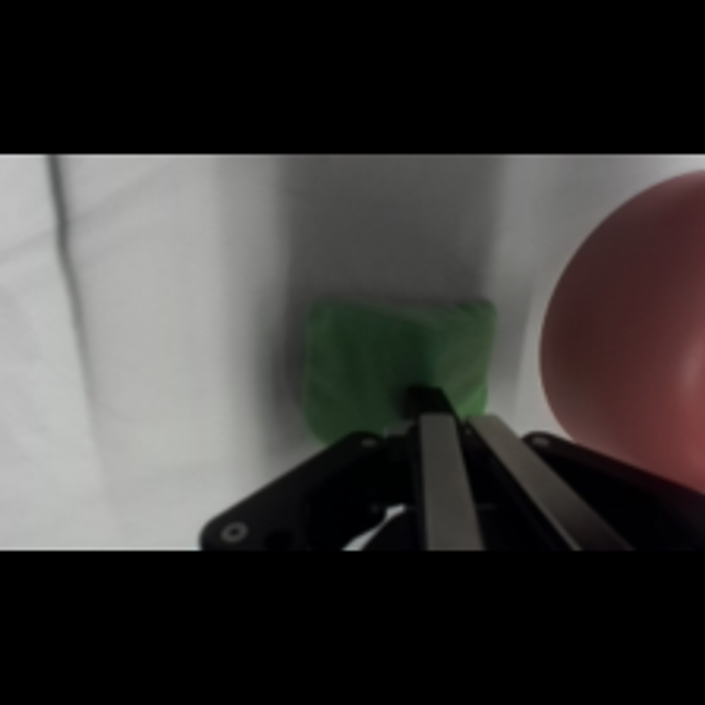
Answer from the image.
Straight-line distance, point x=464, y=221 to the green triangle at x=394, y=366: 8.8 cm.
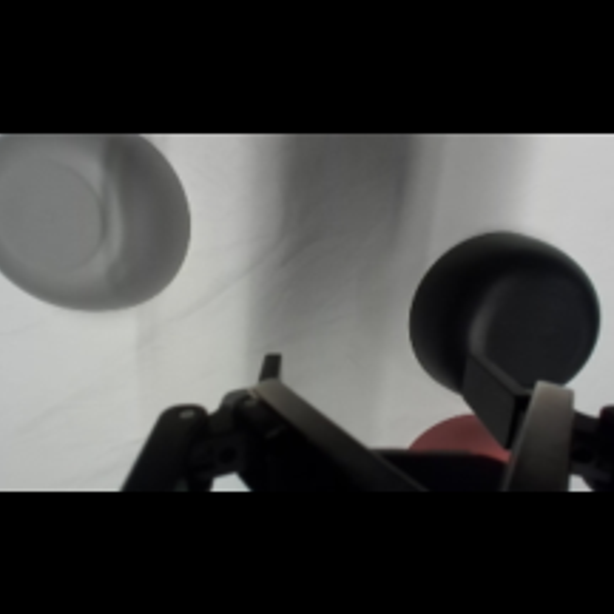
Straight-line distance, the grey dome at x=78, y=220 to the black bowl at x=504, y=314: 35.3 cm.
